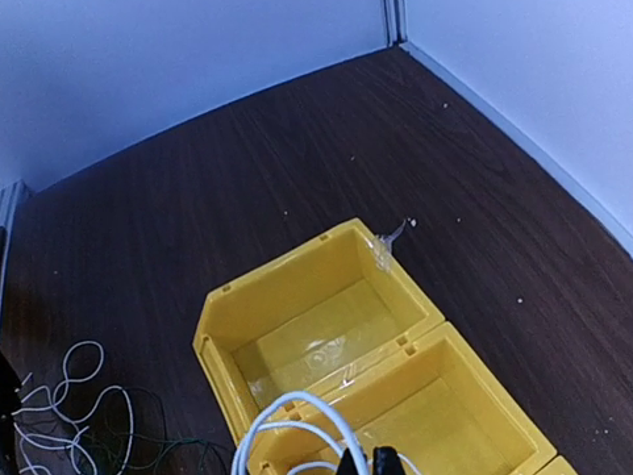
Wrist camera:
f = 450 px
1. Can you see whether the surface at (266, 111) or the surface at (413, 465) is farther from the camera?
the surface at (266, 111)
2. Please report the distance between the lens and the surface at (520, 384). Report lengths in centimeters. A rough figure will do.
approx. 33 centimetres
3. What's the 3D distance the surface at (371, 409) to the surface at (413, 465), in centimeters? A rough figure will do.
approx. 6 centimetres
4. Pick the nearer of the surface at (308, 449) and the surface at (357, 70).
the surface at (308, 449)
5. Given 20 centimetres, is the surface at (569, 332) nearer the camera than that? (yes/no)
no
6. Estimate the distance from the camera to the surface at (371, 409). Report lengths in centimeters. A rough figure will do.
approx. 31 centimetres
